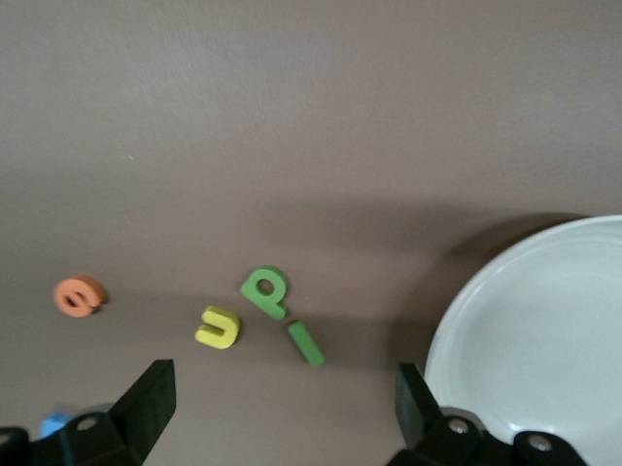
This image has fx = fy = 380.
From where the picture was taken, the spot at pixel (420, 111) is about 21.3 centimeters away.
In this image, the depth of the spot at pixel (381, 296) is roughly 23.8 centimeters.
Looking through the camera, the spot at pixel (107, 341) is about 25.2 centimeters away.
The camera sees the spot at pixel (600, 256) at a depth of 21.9 centimeters.
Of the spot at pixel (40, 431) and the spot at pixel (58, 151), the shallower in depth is the spot at pixel (58, 151).
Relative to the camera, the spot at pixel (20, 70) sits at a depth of 21.4 centimeters.
